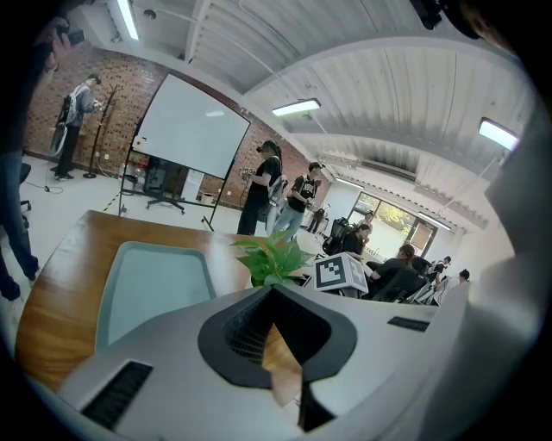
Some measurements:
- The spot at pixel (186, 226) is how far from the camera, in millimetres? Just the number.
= 1786
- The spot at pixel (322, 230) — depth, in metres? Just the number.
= 5.923
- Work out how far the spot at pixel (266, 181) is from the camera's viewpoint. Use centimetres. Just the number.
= 140.1
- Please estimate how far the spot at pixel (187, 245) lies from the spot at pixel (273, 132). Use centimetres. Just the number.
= 404.3
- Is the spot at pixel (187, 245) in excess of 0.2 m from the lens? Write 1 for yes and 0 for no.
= 1
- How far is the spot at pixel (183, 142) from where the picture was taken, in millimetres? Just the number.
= 1229
